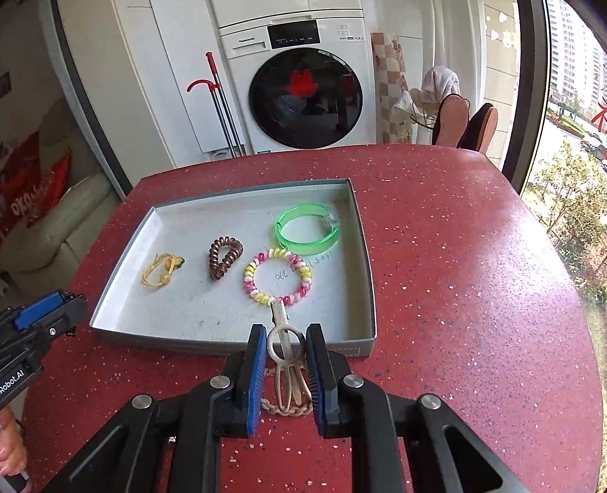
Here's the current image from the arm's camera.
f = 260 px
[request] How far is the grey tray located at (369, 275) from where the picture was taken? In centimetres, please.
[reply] 21.2 centimetres
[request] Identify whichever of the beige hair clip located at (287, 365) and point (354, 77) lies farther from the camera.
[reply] Point (354, 77)
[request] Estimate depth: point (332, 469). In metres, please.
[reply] 0.135 metres
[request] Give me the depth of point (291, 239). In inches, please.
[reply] 11.7 inches
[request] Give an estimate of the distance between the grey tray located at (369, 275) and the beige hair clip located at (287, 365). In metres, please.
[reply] 0.126 metres
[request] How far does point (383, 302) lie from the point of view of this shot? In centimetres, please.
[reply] 23.2 centimetres
